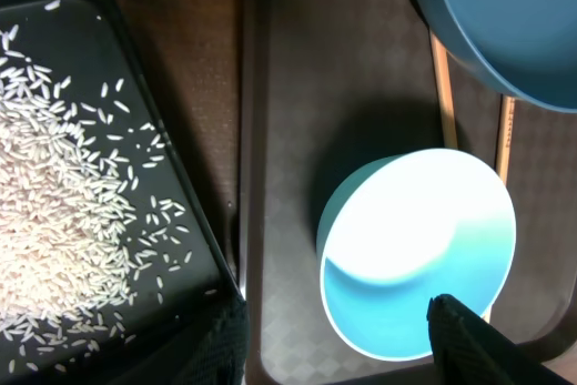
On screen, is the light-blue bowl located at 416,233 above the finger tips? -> Yes.
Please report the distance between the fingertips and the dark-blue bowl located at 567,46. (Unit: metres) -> The distance separating the dark-blue bowl located at 567,46 from the fingertips is 0.239 meters.
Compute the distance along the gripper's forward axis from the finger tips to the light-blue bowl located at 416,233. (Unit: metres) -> Projected onto the approach axis, the distance from the fingertips to the light-blue bowl located at 416,233 comes to 0.129 meters.
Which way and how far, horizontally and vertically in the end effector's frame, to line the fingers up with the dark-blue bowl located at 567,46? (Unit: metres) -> The sideways and vertical offset from the gripper's axis to the dark-blue bowl located at 567,46 is 0.150 meters right and 0.052 meters up.
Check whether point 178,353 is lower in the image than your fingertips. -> Yes.
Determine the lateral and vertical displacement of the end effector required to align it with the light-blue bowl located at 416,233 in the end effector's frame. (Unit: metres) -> The alignment correction needed for the light-blue bowl located at 416,233 in the gripper's own frame is 0.053 meters right and 0.061 meters down.
